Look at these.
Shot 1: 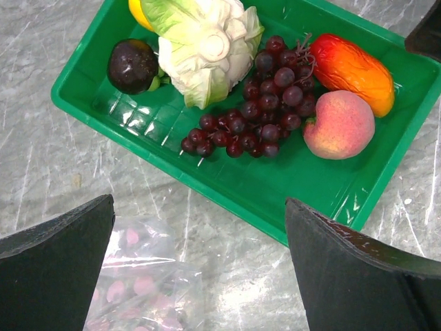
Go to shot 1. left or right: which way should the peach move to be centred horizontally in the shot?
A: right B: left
B
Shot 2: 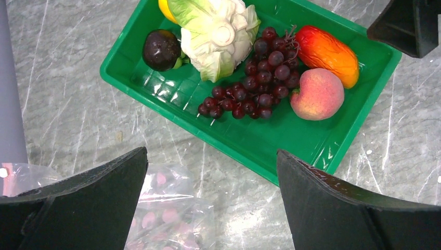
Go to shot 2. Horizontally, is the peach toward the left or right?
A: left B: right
B
